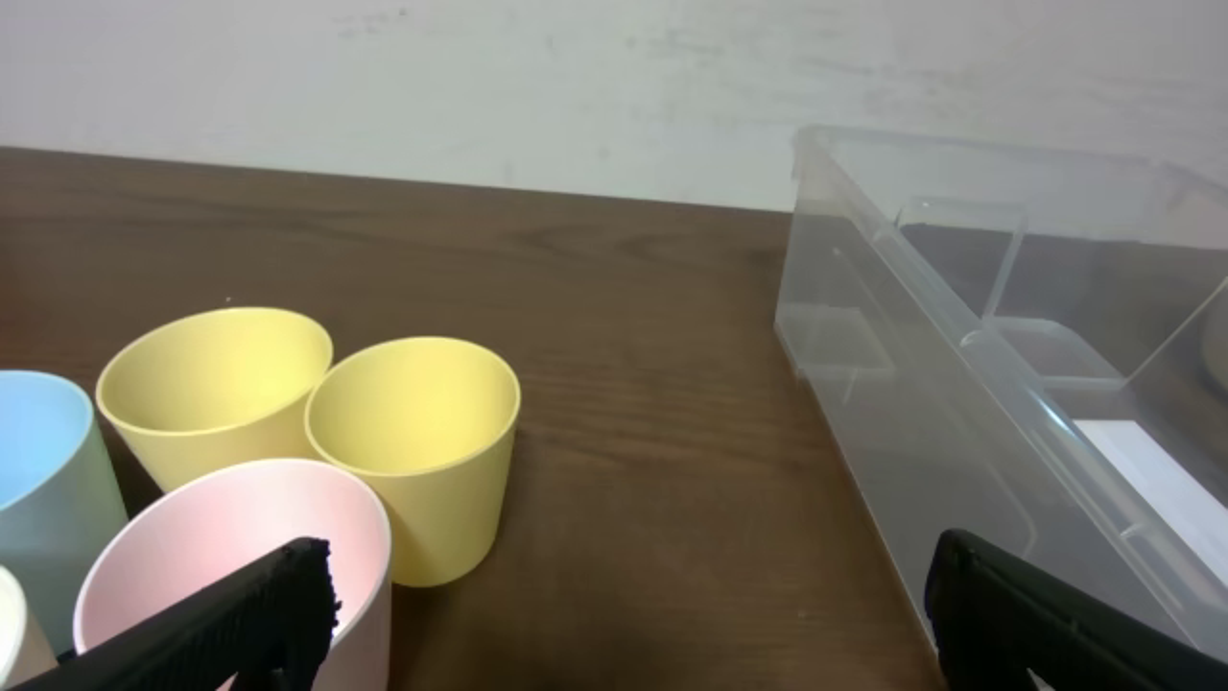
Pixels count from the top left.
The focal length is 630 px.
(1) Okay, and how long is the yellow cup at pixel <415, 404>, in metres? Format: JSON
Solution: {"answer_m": 0.095}
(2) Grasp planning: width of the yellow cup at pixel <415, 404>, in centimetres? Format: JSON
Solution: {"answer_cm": 6.3}
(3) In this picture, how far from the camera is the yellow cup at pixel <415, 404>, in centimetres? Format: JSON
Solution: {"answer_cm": 27.4}
